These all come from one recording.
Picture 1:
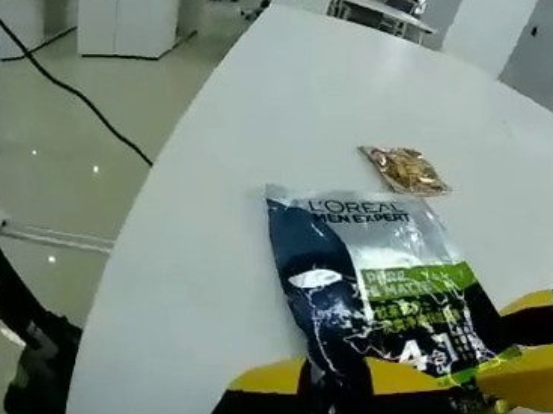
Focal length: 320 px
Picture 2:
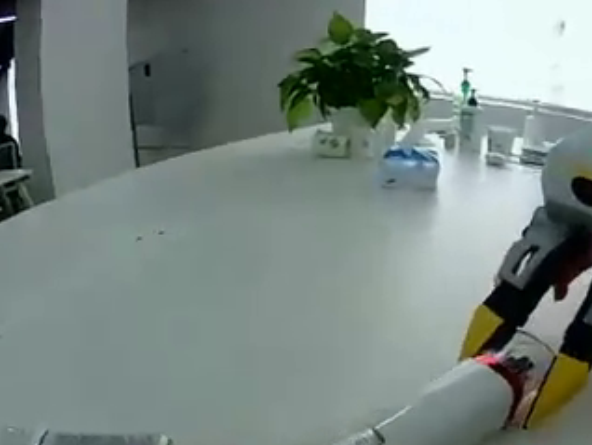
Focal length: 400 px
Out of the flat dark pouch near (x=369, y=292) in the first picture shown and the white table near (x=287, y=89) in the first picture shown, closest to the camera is the flat dark pouch.
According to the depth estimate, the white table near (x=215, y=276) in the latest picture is 39.1 centimetres from the camera.
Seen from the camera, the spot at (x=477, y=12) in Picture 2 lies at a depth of 184.0 centimetres.
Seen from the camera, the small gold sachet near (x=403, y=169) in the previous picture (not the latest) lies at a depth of 23.8 centimetres.
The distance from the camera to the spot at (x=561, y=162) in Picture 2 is 18.8 centimetres.
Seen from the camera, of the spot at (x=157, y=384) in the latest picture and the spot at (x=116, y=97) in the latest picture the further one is the spot at (x=116, y=97) in the latest picture.
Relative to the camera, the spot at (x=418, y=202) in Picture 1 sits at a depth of 20.3 centimetres.
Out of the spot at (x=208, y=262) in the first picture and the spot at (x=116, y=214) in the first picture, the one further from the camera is the spot at (x=116, y=214) in the first picture.
